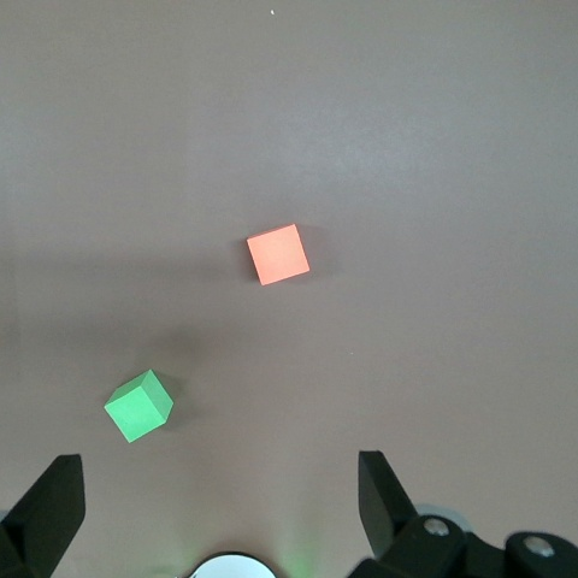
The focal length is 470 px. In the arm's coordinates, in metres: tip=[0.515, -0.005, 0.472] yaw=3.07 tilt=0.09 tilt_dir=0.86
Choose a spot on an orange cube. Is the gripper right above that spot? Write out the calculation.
Orange cube: at (277, 252)
Spot straight below the gripper: (257, 276)
Gap right in the picture ≈ 0.024 m
Gap up in the picture ≈ 0.030 m
Picture right, in the arm's axes = (cos(yaw), sin(yaw)) = (cos(3.07), sin(3.07)) = (-0.997, 0.072)
Picture up, in the arm's axes = (-sin(yaw), cos(yaw)) = (-0.072, -0.997)
Move = gap right · picture right + gap up · picture up = 0.024 · (-0.997, 0.072) + 0.030 · (-0.072, -0.997) = (-0.026, -0.028) m
New position = tip + move = (0.515, -0.005) + (-0.026, -0.028) = (0.489, -0.033) m
Distance to move = √((-0.026)² + (-0.028)²) = 0.038 m
Lined up (within 0.02 m)? 0.038 ≥ 0.02, so no
